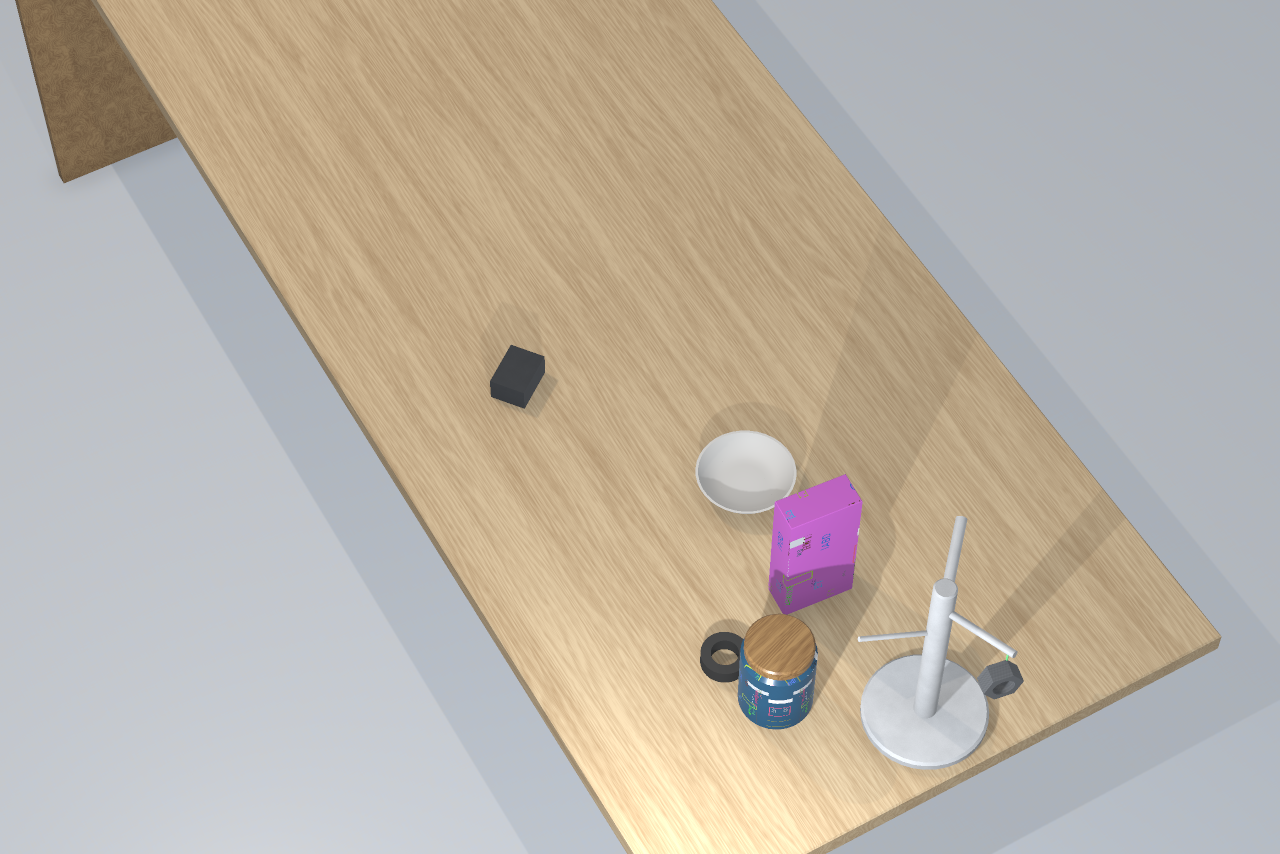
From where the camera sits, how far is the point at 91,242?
15.020 feet

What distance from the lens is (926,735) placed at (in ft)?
10.26

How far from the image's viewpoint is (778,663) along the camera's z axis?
120.28 inches

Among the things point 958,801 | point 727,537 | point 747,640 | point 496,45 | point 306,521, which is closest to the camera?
point 747,640

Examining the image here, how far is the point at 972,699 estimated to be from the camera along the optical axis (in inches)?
124.12

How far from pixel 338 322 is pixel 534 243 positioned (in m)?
0.27

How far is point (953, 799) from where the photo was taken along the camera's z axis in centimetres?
399.9

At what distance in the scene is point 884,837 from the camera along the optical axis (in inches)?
156.06

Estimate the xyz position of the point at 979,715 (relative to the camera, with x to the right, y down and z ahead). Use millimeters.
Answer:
(376, 320, 3141)

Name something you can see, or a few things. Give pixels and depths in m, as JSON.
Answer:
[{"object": "block", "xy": [517, 376], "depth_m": 3.386}, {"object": "box", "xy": [814, 544], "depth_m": 3.133}]

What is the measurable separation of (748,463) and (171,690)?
115.0 cm

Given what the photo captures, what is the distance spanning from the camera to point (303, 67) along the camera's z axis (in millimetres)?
3716

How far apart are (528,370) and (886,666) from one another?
0.57 metres

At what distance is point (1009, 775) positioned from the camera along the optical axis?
4.02 m

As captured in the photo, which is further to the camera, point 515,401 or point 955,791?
point 955,791

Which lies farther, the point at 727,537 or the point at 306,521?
the point at 306,521

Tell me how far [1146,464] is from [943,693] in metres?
1.28

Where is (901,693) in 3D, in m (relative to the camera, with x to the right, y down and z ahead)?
(0.291, 0.297, 3.157)
